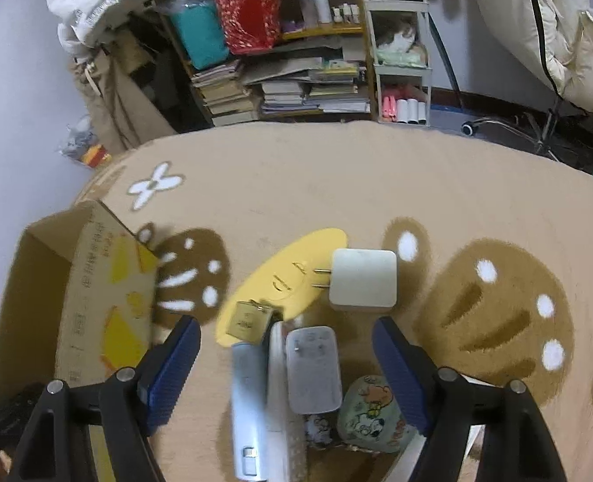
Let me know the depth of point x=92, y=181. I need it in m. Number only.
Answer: 0.473
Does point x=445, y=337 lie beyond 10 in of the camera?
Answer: no
